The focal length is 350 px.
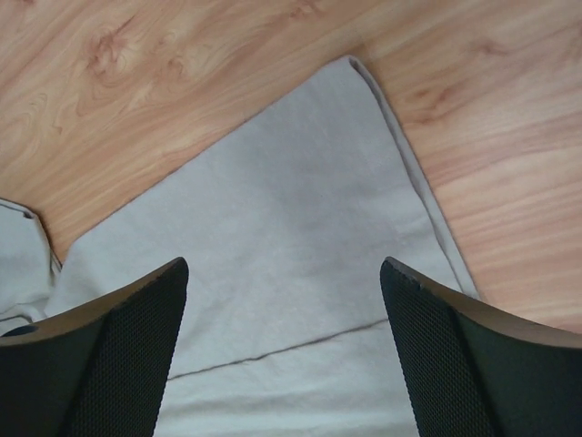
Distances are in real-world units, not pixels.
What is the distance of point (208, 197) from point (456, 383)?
0.220m

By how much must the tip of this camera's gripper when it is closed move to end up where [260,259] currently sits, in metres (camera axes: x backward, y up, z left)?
(-0.132, -0.014, 0.020)

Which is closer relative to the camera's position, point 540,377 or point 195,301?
point 540,377

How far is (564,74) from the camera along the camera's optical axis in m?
0.170

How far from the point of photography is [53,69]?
0.884ft

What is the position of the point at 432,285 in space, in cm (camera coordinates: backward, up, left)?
(-10.8, -2.1, -4.5)

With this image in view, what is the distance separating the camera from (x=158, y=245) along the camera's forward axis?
31.1 cm

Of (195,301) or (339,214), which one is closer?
(339,214)

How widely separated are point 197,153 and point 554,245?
23.8 centimetres

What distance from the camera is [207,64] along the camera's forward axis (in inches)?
8.94

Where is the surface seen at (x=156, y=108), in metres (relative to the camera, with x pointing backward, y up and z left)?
(-0.254, 0.078, 0.094)

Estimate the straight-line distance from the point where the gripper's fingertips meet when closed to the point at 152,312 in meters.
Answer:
0.058

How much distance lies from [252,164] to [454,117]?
0.130 metres

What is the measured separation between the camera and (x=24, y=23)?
26.0 cm

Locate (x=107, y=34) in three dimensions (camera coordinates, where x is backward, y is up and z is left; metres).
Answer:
(-0.241, 0.127, 0.124)

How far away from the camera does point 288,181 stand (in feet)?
0.800

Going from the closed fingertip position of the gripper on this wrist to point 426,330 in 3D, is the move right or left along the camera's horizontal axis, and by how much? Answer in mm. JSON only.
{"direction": "right", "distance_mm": 42}

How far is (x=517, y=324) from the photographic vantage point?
0.256 ft

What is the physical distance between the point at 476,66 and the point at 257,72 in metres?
0.123

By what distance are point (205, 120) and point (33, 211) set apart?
9.22 inches

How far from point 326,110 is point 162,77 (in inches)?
4.62

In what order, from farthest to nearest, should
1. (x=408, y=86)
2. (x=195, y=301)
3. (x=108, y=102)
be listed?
(x=195, y=301), (x=108, y=102), (x=408, y=86)

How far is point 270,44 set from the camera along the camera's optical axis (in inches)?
8.24

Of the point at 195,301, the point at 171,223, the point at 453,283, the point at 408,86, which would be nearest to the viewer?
the point at 408,86

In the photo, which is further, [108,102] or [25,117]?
[25,117]

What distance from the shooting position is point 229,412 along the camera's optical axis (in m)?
0.386

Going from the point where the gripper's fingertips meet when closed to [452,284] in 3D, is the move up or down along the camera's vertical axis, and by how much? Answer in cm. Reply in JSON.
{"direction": "down", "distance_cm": 2.5}
